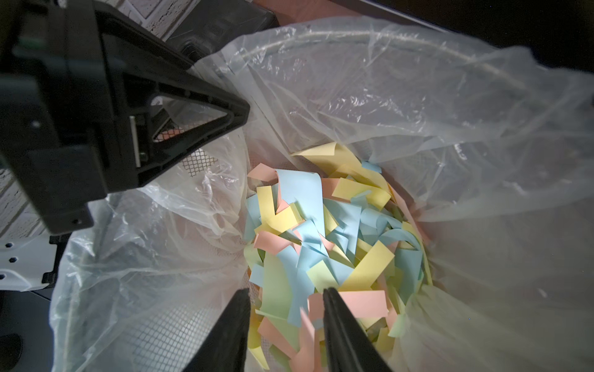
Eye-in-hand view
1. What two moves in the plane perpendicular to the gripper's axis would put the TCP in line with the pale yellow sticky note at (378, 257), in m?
0.078 m right, 0.047 m down
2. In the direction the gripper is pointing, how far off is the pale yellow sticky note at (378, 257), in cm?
7.3 cm
